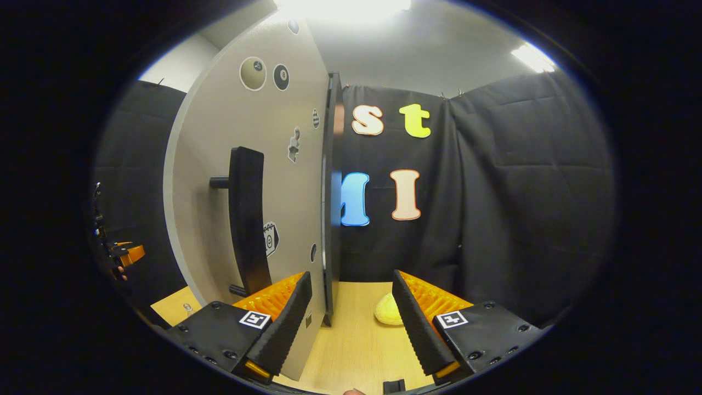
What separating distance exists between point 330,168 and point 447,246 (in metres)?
0.810

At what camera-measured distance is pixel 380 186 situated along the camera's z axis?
33.79 inches

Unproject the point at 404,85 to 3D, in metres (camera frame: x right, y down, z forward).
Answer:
(0.357, -0.904, 0.804)

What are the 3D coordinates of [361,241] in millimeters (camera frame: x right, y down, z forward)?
(73, 150, 892)

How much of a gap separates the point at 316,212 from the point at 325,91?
12.21 inches

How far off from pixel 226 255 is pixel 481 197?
93.1 centimetres

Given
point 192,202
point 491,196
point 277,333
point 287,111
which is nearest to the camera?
point 277,333

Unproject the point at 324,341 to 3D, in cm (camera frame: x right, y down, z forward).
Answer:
(-6.8, 44.1, 41.7)

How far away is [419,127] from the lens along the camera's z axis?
2.687 feet

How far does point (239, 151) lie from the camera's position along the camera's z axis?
3.91 inches

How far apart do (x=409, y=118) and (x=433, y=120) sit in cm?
14.2

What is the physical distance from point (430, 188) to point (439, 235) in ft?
0.930

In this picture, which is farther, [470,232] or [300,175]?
[470,232]

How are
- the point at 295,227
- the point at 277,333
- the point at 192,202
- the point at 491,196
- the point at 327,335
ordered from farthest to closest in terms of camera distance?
the point at 491,196
the point at 327,335
the point at 295,227
the point at 192,202
the point at 277,333

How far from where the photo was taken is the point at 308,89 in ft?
0.781

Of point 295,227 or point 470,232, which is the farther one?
point 470,232

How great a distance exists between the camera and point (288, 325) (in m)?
0.085

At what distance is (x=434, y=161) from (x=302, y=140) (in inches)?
31.42

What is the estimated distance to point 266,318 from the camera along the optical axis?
2.76 inches

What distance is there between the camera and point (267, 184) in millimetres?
184

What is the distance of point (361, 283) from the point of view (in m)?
0.847

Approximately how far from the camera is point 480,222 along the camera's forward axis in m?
0.685
